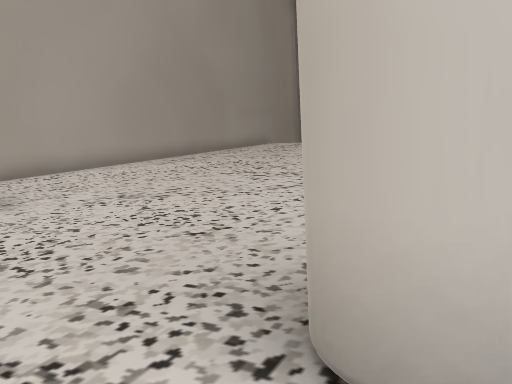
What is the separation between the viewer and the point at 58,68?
0.728m

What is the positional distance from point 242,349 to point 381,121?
0.244ft

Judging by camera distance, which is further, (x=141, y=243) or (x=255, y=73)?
(x=255, y=73)

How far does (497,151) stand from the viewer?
0.075 metres

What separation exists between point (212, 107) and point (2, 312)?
1014 millimetres

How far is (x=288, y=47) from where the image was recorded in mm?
1550

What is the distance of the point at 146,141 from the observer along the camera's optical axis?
91.9 centimetres

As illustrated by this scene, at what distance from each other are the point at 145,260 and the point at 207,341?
0.092m

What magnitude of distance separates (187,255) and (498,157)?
16.2cm

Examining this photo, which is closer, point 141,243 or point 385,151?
point 385,151

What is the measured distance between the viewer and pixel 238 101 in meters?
1.251

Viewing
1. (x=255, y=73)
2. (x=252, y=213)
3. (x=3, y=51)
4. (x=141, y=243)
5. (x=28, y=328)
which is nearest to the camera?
(x=28, y=328)

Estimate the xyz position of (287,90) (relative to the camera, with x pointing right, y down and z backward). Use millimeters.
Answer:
(113, -363, -1551)

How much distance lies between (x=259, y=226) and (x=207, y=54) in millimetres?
931

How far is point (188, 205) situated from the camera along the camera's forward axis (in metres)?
0.353

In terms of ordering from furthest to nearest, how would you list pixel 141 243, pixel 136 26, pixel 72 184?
pixel 136 26
pixel 72 184
pixel 141 243

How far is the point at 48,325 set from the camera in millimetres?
143

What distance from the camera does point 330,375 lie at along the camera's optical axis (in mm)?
106

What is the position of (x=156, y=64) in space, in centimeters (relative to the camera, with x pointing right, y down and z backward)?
(-21.6, -27.7, -94.1)

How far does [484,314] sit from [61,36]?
0.803 m

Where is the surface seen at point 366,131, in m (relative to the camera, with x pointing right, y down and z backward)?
(0.021, -0.012, -0.084)

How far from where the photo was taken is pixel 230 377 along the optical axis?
0.107 meters

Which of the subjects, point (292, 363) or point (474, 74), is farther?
point (292, 363)
